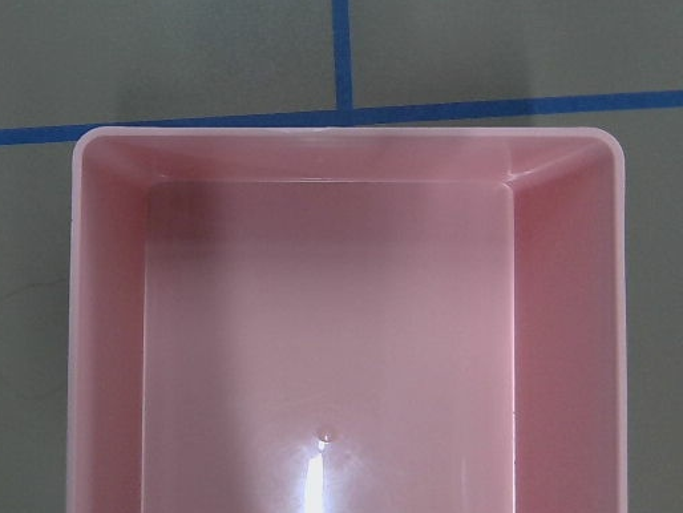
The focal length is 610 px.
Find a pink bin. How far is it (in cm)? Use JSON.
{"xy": [347, 336], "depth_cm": 37.4}
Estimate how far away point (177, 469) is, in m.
0.38
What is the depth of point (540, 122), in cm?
37.6
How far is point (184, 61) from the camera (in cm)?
38.6
